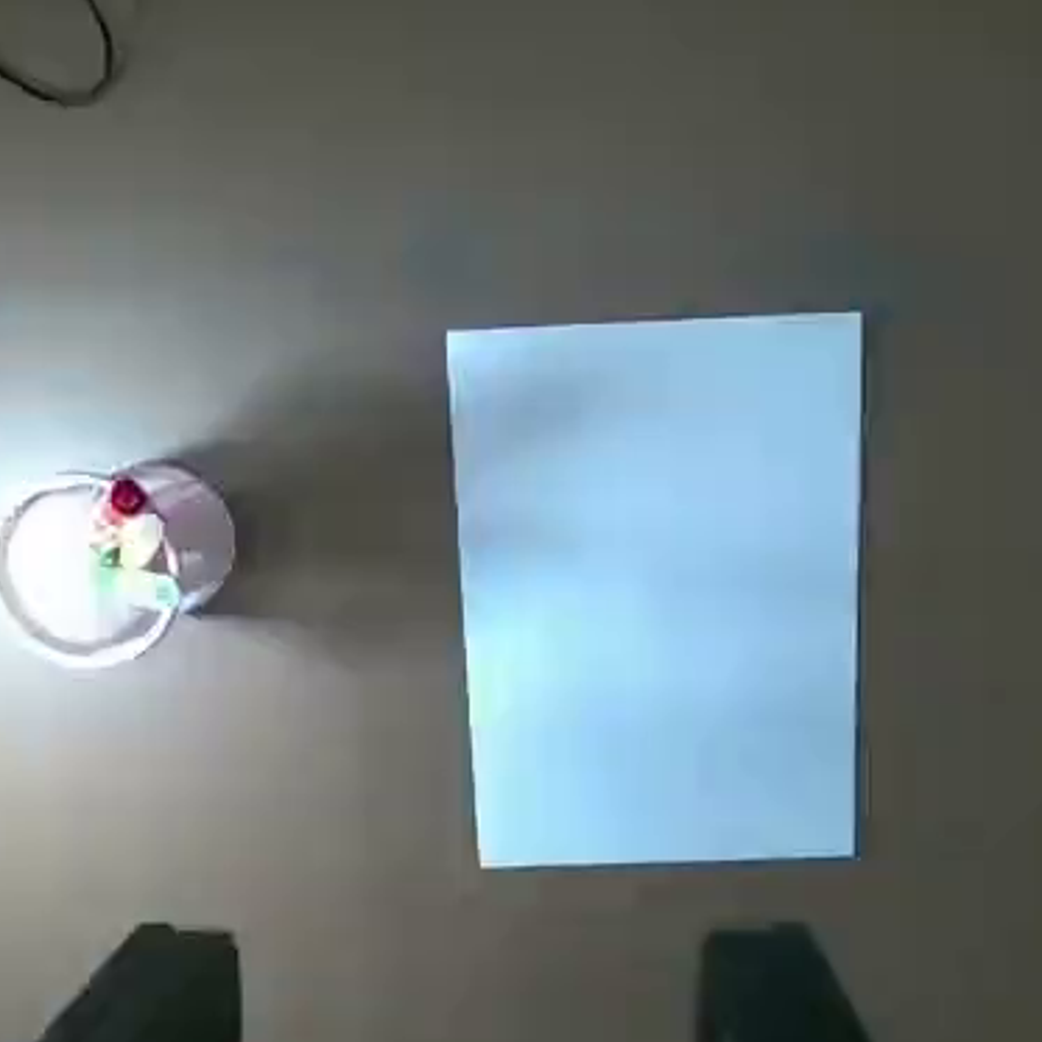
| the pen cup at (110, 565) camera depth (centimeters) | 51 |
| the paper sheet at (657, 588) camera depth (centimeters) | 58 |
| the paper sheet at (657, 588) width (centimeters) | 21 |
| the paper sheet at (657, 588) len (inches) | 12 |
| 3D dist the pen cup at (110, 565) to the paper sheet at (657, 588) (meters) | 0.27 |
